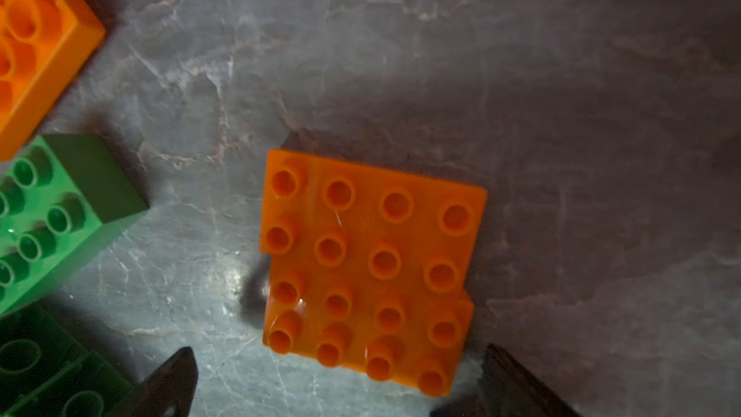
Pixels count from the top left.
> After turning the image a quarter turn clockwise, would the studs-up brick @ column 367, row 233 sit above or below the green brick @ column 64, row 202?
below
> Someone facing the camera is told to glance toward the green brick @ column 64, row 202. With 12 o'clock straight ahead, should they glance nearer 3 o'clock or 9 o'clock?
3 o'clock
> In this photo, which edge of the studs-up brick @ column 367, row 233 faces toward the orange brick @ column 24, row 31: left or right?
left
